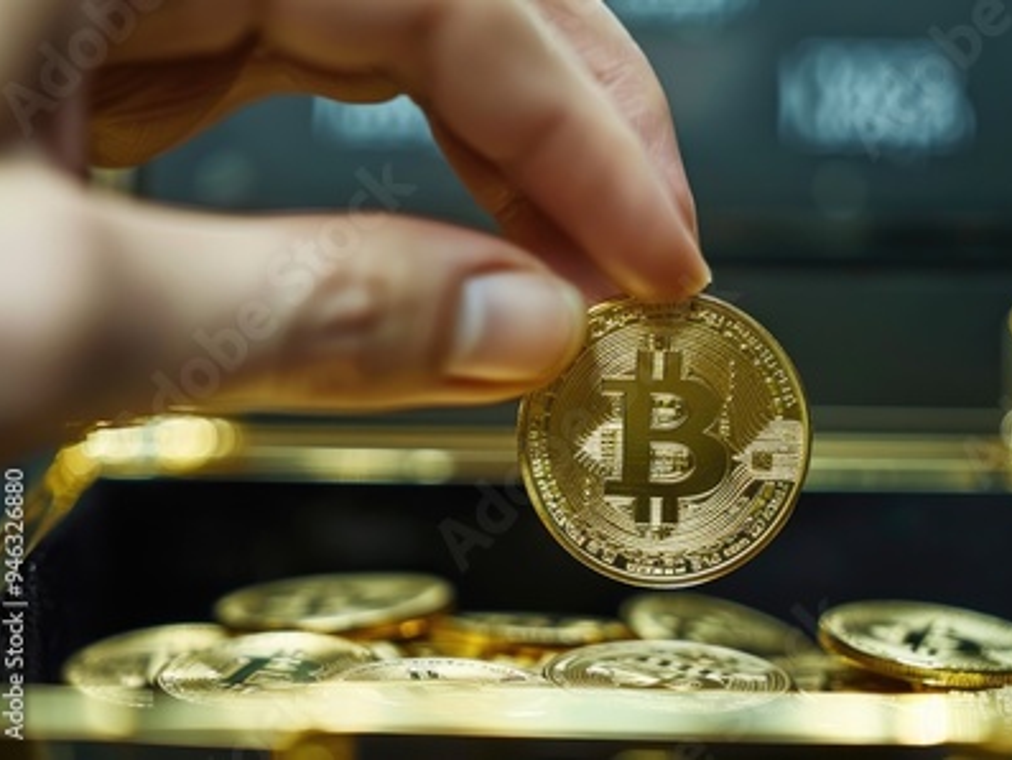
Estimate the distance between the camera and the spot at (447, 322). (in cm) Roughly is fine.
23 centimetres
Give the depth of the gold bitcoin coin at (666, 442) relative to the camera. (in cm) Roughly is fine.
28 centimetres
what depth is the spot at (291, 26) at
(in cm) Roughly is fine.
26 centimetres
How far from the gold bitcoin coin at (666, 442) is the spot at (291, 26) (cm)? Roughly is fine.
7 centimetres
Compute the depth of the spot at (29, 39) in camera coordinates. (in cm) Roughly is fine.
22 centimetres
